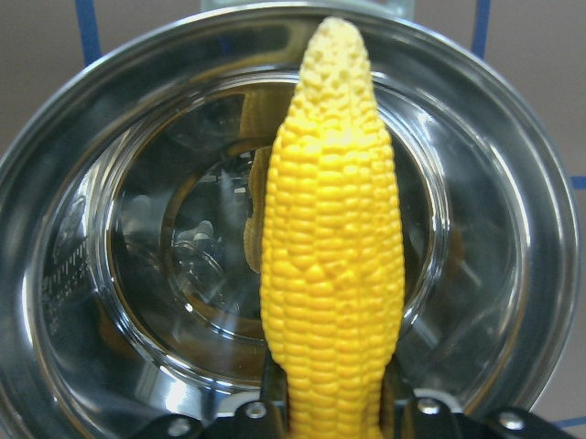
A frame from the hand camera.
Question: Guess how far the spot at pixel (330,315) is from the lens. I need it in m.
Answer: 0.123

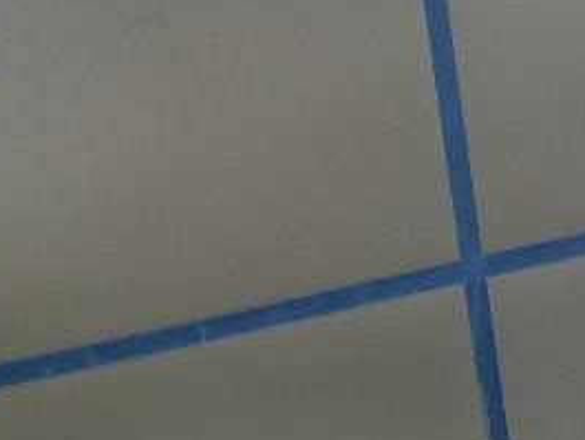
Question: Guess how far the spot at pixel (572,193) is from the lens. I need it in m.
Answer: 0.444

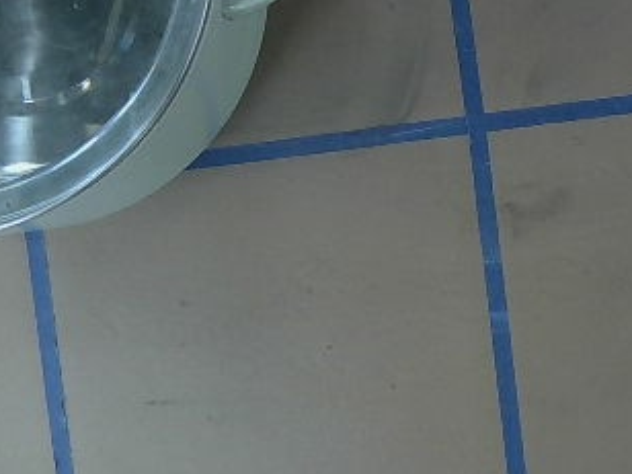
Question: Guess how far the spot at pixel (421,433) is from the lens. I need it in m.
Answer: 0.516

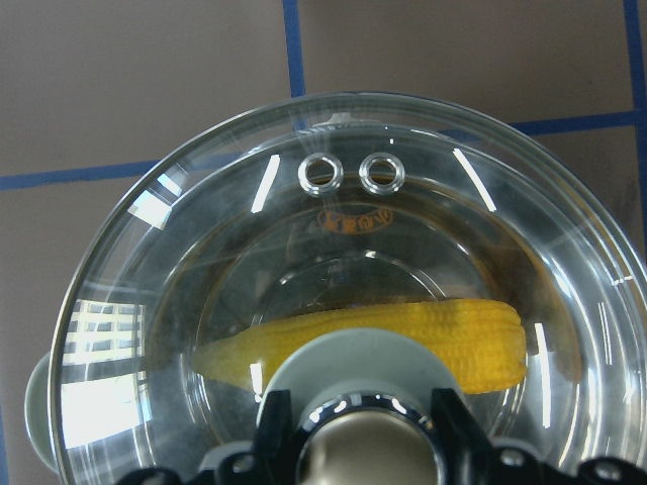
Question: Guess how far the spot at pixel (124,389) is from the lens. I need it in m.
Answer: 0.212

